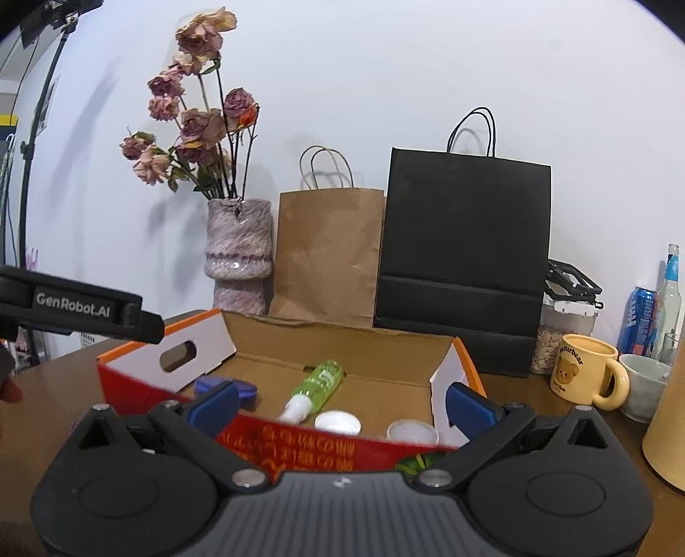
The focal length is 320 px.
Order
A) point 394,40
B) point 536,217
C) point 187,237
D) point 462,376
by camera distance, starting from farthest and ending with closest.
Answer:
point 187,237 > point 394,40 > point 536,217 > point 462,376

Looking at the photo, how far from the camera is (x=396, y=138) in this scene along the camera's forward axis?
530mm

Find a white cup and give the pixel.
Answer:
(644, 386)

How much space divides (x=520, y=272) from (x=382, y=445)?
0.361m

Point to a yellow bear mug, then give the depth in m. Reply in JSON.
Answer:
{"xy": [587, 373], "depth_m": 0.330}

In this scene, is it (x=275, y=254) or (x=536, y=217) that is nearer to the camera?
(x=536, y=217)

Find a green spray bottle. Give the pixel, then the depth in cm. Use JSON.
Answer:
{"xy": [321, 381], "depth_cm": 33.5}

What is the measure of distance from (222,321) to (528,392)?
447 mm

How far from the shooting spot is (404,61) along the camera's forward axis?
484mm

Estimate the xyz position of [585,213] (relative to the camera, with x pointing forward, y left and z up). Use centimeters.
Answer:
(45.2, -45.5, 18.1)

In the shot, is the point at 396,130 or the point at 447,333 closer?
the point at 447,333

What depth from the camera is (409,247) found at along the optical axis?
46.1 cm

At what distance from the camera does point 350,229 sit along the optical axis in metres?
0.529

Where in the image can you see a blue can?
[640,319]

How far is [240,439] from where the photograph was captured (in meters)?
0.196

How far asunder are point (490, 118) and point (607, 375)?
47.7 cm

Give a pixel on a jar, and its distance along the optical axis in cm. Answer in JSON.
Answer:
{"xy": [558, 333], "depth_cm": 41.7}

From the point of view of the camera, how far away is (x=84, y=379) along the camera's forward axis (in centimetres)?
30.9

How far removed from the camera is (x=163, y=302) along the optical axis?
30.81 inches

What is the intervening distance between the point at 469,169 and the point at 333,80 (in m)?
0.357

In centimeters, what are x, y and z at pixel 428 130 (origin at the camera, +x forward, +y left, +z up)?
(50.9, -15.7, 33.2)

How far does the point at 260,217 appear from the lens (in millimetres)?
554
